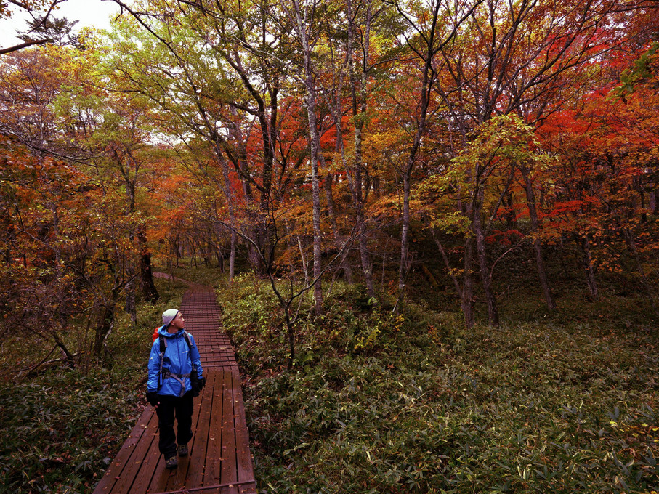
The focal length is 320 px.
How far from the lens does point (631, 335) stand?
427 inches

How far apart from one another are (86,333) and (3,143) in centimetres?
452

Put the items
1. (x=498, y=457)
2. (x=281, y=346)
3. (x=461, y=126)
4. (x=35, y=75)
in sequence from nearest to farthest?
(x=498, y=457)
(x=281, y=346)
(x=461, y=126)
(x=35, y=75)

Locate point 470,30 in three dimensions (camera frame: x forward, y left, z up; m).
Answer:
(10.50, -4.60, 7.09)

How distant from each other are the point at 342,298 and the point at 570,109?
41.4ft

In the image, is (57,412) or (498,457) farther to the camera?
(57,412)

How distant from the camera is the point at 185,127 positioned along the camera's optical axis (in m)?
14.1

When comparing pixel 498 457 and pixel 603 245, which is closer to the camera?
pixel 498 457

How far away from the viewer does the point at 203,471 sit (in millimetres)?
4154

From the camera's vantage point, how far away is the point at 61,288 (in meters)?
7.60

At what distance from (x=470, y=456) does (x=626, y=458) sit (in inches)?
64.1

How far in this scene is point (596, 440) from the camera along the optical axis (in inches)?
162

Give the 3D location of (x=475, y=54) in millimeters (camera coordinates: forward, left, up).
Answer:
(11210, -5083, 6698)

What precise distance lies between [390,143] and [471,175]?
3.08 metres

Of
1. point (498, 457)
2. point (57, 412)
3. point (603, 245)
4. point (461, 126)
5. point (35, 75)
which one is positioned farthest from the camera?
point (603, 245)

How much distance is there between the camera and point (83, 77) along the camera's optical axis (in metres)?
12.8

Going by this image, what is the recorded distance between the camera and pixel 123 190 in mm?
13419

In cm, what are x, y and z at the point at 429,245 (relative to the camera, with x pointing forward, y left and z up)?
(2330, -722, 8)

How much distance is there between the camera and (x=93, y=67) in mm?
12230

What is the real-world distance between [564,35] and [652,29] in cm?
198

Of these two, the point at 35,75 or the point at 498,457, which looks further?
the point at 35,75

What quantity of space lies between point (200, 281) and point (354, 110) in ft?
61.7

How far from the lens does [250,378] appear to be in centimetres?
728
